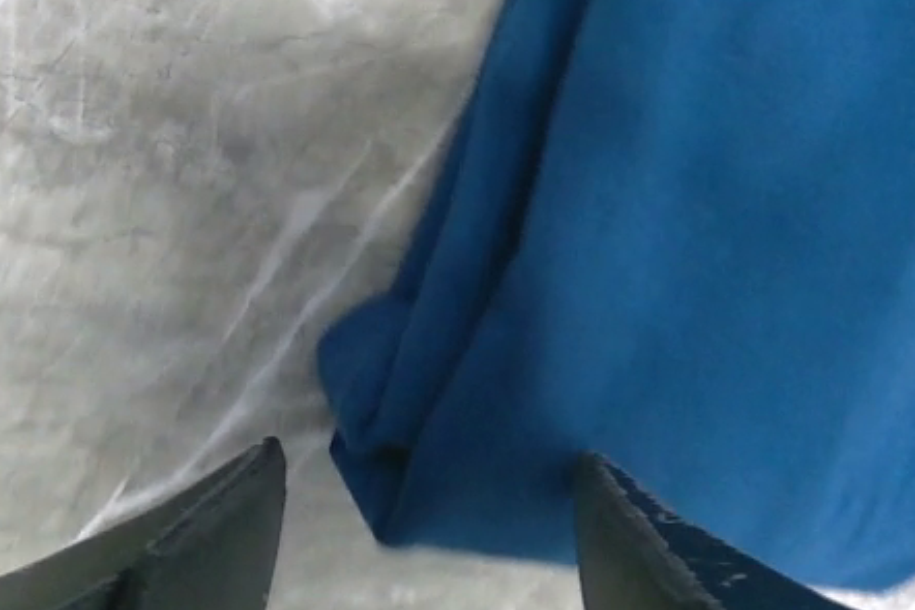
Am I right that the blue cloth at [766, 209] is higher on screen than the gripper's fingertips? Yes.
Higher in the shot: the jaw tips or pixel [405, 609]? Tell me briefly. In the shot, the jaw tips appear higher than pixel [405, 609].
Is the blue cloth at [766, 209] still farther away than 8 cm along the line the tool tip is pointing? No
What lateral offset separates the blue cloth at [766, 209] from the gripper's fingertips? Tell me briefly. Close to 6.6 cm to the right.
